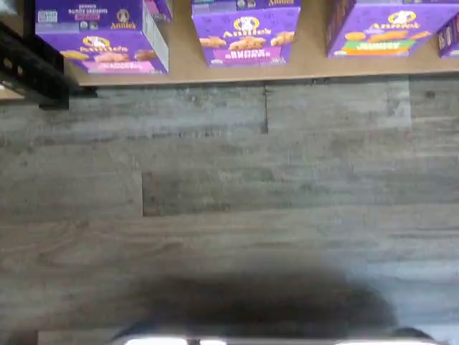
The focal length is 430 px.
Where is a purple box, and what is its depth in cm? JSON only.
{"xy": [241, 32], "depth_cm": 60.4}
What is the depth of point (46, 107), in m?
0.810
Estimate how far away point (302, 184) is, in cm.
79.8
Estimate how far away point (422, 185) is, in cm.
79.2
